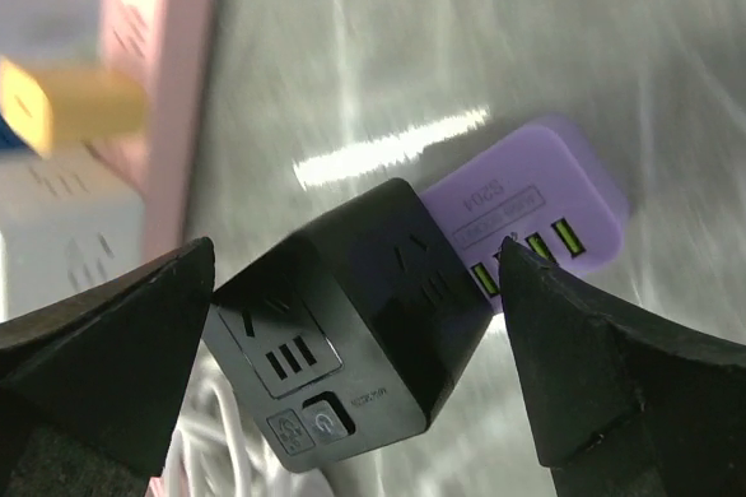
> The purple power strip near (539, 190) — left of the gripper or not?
Nope
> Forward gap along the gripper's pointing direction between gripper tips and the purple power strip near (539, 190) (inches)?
Ignoring sideways offset, the purple power strip near (539, 190) is ahead of the fingertips along the approach axis by 0.5 inches.
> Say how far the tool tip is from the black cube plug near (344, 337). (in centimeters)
The black cube plug near (344, 337) is located 3.2 centimeters from the end effector's fingertips.
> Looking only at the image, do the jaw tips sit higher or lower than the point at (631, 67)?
In the image, the jaw tips appear lower than the point at (631, 67).
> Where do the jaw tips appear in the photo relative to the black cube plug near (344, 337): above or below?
In the photo, the jaw tips are above the black cube plug near (344, 337).
